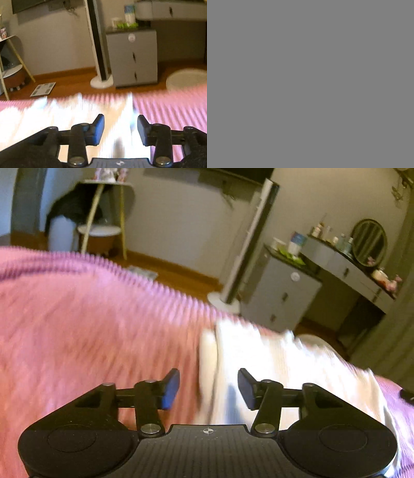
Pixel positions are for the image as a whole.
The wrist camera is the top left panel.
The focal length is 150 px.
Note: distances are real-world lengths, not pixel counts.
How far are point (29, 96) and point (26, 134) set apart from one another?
4.721 ft

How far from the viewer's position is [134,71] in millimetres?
1238

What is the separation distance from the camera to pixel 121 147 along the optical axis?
0.195m

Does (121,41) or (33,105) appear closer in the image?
(33,105)

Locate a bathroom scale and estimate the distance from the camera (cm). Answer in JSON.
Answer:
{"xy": [43, 89], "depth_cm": 161.2}

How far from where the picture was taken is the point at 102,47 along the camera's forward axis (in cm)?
134.9

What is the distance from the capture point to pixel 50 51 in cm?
169.6

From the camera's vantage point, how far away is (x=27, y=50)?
1704 mm

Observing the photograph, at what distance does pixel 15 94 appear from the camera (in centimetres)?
166.3

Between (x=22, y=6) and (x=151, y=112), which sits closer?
(x=151, y=112)

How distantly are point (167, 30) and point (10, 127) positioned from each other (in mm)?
1551

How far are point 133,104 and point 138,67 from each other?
0.949m

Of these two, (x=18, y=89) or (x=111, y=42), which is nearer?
(x=111, y=42)

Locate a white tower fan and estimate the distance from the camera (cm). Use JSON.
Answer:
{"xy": [97, 34], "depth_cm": 127.8}

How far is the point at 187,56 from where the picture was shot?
1.490 m

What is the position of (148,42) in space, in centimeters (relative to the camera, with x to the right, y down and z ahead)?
(35.3, -33.5, 108.9)

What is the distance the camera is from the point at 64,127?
11.26 inches

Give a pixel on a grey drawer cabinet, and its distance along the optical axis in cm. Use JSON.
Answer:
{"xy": [134, 57], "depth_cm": 117.1}

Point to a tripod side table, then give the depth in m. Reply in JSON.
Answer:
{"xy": [0, 41], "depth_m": 1.429}

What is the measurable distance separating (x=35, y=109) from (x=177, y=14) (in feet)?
3.750

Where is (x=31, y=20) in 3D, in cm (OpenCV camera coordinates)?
(-89.9, -76.1, 151.9)

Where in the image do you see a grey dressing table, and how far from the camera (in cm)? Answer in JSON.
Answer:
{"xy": [181, 10], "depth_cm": 93.1}
